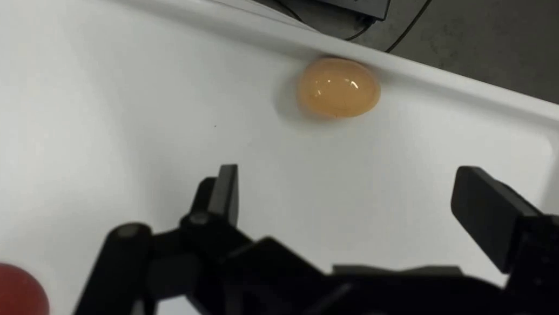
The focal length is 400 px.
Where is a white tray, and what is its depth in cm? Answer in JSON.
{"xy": [109, 83], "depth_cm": 32.5}
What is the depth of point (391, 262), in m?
0.368
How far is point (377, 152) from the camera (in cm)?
35.2
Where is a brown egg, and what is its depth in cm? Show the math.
Pixel: (339, 91)
Edges: (299, 83), (380, 93)
Size in the image = √((380 - 299)² + (93 - 83)²) = 82 px
True size ≈ 6.4 cm
Distance = focal length × true size / size in the image = 400 × 6.4 / 82 = 31.2 cm
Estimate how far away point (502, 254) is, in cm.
13.1
